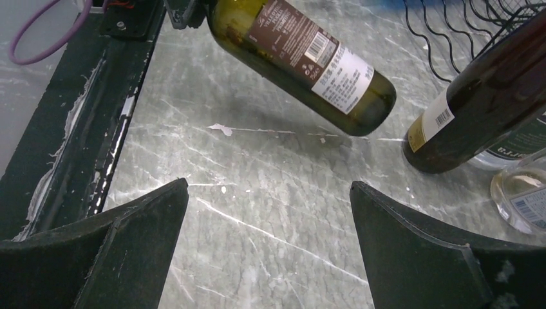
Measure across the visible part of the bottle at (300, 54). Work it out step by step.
Physical size ≈ 6.8 cm
Opposite edges: (279, 86), (319, 27)
Apparent size = sqrt((319 - 279)^2 + (86 - 27)^2) = 71 px
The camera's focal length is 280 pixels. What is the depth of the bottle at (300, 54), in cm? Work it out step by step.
Depth = focal length * physical size / apparent size = 280 * 6.8 / 71 = 26.8 cm
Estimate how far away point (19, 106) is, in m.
0.360
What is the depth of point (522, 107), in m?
0.229
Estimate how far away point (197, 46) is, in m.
0.429
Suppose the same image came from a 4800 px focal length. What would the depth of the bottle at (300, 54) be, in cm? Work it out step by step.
Depth = focal length * physical size / apparent size = 4800 * 6.8 / 71 = 459.7 cm
